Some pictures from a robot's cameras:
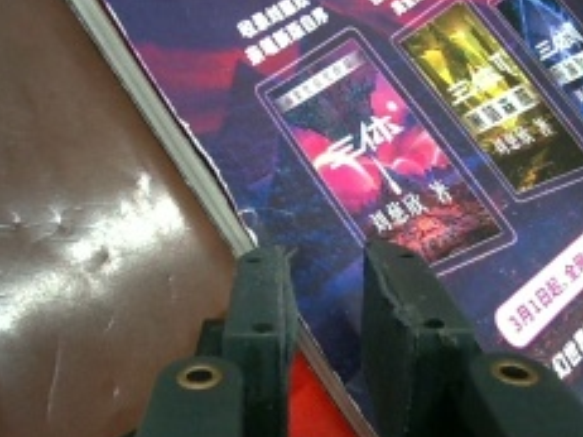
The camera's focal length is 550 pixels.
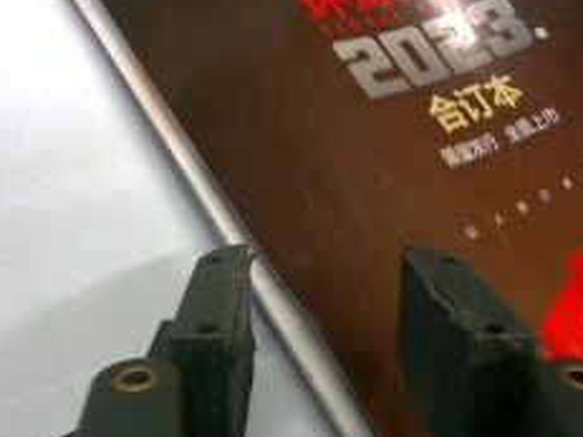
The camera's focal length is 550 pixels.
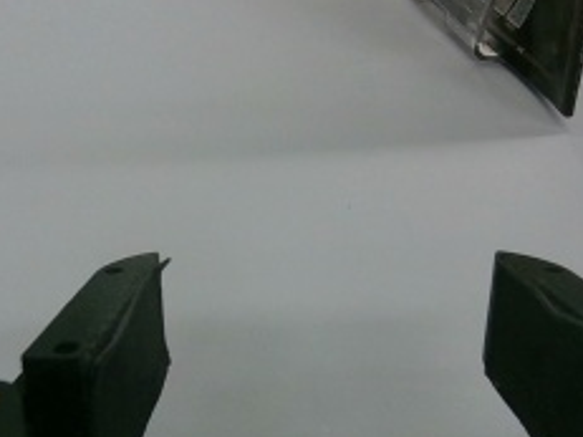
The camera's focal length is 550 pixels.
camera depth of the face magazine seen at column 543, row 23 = 282mm
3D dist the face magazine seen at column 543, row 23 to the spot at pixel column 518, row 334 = 241mm
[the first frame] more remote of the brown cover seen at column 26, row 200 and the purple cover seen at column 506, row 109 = The purple cover
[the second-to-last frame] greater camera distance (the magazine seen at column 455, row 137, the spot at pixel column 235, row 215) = The magazine seen at column 455, row 137
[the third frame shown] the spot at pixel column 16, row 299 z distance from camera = 151mm
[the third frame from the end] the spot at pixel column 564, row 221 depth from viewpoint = 131mm
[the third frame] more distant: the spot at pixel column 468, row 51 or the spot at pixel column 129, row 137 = The spot at pixel column 468, row 51
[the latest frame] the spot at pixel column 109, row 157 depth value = 207mm
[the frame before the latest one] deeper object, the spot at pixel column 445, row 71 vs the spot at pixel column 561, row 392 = The spot at pixel column 445, row 71
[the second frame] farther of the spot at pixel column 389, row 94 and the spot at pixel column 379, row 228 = The spot at pixel column 389, row 94
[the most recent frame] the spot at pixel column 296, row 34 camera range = 318mm
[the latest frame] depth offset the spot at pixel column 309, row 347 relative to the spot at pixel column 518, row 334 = 61mm
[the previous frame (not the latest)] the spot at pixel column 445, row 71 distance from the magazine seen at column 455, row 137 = 29mm
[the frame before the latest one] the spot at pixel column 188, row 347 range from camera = 70mm
